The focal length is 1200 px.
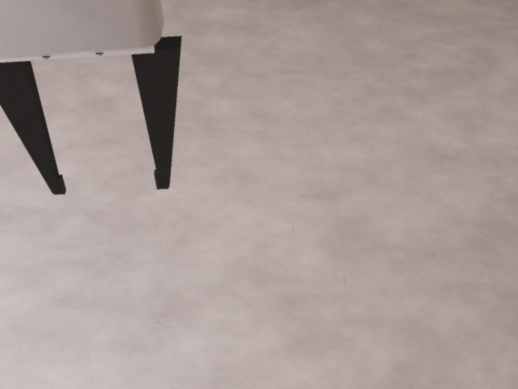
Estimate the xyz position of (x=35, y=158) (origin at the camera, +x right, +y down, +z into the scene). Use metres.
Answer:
(-0.153, -0.025, 0.817)

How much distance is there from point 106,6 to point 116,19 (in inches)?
0.42

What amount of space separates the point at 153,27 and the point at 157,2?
17mm

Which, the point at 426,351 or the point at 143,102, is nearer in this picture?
the point at 143,102

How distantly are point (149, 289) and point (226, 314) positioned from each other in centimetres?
7.9

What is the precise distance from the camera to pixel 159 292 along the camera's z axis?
108.0 cm

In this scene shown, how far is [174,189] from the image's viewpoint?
1.242 meters

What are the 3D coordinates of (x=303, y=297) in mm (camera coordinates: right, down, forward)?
(40, 93, 1080)

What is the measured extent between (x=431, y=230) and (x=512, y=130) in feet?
0.833

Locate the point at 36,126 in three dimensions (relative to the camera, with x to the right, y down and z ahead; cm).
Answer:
(-14.8, -4.6, 79.7)

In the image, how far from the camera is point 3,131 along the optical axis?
4.405 ft

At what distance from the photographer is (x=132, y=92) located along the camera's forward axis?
1439 millimetres

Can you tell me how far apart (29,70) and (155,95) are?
3.27 inches

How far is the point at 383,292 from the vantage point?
1.091 meters

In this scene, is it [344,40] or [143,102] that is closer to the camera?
[143,102]

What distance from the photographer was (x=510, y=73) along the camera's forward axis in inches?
59.87

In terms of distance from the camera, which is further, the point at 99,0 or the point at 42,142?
the point at 42,142

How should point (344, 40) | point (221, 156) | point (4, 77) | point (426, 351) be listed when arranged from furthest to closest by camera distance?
point (344, 40)
point (221, 156)
point (426, 351)
point (4, 77)

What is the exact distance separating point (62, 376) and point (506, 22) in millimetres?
944

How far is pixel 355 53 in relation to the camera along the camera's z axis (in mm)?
1562

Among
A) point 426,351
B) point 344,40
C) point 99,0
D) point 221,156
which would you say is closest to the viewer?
point 99,0

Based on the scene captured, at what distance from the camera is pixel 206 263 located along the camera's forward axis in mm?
1123

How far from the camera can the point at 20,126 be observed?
79.8 cm
